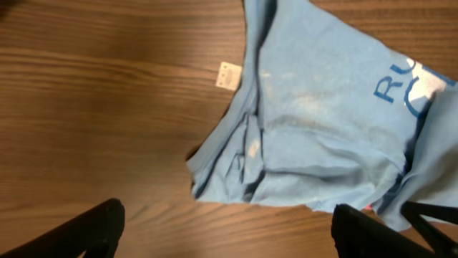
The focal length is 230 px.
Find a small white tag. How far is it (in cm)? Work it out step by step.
Location: (230, 74)
Opposite edges: (226, 88), (232, 64)
Size in pixels = √((232 - 226)² + (88 - 64)²) = 25 px
Real size ≈ 2.6 cm
Depth = focal length × real size / size in pixels = 230 × 2.6 / 25 = 23.9 cm
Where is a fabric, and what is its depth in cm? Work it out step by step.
Location: (309, 145)
Opposite edges: (304, 204), (364, 34)
Size in pixels = √((364 - 304)² + (204 - 34)²) = 180 px
Real size ≈ 20.9 cm
Depth = focal length × real size / size in pixels = 230 × 20.9 / 180 = 26.7 cm
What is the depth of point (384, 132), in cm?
29.7
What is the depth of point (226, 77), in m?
0.24
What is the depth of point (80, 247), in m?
0.07
